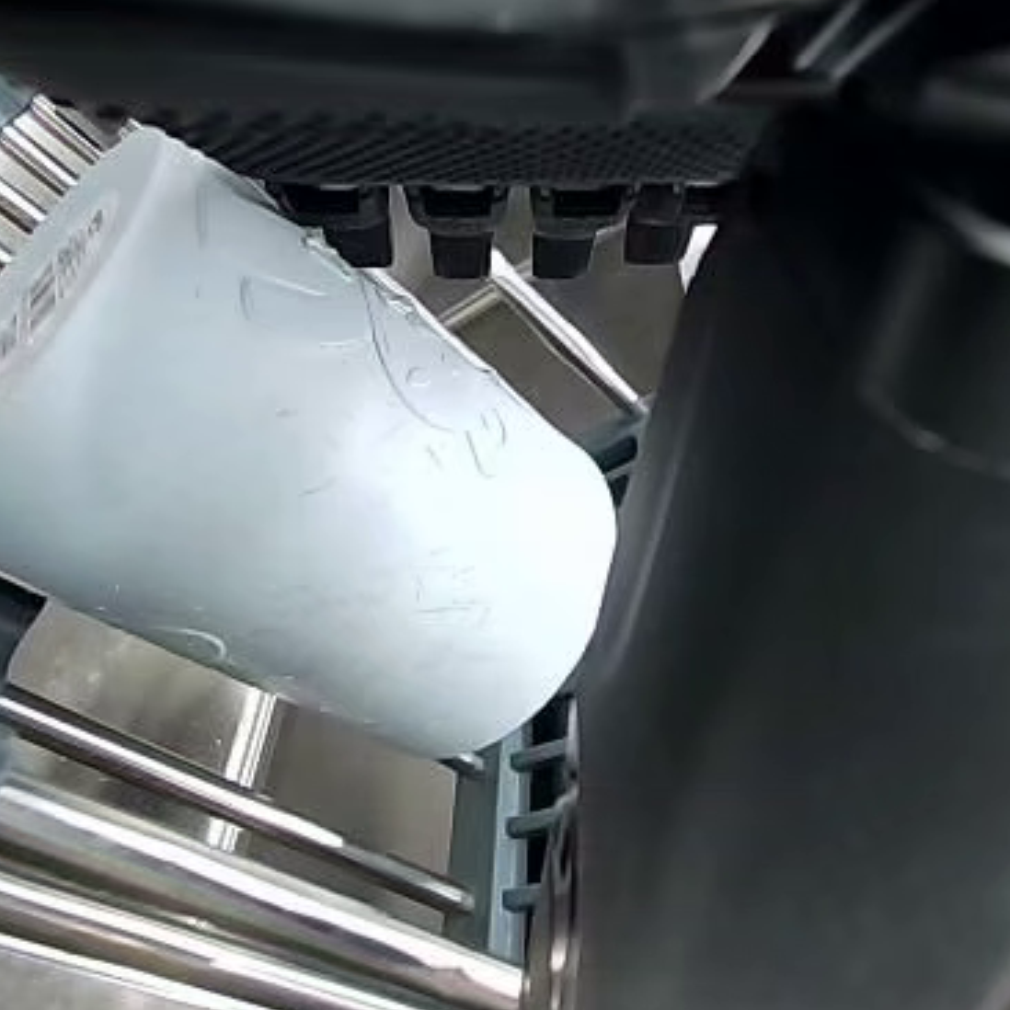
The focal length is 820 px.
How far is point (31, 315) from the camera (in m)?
0.115
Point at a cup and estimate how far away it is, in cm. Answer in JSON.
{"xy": [263, 473], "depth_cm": 11.6}
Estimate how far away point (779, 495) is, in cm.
5.3
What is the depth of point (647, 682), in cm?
6.3
